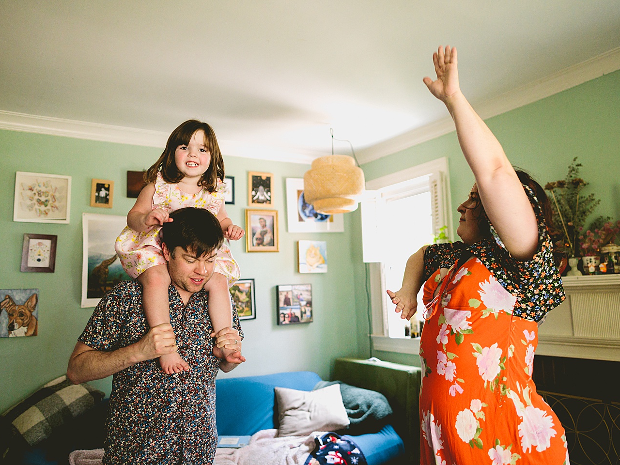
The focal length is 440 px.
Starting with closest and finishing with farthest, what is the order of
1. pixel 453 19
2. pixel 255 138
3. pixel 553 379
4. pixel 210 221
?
1. pixel 210 221
2. pixel 453 19
3. pixel 553 379
4. pixel 255 138

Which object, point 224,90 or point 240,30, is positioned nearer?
point 240,30

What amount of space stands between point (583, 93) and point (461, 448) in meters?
2.78

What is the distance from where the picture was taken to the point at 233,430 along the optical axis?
3.49 m

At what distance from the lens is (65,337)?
3.47 metres

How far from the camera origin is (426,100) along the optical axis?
3.49 m

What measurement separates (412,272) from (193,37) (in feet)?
6.23

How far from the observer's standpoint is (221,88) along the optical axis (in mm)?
3184

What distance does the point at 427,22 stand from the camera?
97.0 inches

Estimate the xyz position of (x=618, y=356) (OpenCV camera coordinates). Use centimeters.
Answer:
(180, 72, 262)

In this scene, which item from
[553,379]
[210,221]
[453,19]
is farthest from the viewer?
[553,379]

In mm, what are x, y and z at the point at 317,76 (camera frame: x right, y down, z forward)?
(54, -1071, 3048)

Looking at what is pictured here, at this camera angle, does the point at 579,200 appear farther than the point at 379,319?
No

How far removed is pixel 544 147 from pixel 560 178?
252mm

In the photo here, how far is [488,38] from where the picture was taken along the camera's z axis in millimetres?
2634

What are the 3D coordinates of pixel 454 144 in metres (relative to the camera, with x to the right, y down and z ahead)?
(1.25, -0.76, 3.87)

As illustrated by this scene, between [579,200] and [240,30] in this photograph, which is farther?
[579,200]

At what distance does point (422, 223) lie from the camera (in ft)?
14.2

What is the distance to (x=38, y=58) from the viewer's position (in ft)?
8.80

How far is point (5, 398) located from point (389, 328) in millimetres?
3312

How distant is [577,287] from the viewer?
2804 millimetres

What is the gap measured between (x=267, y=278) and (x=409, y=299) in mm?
3128

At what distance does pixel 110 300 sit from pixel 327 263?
3458mm
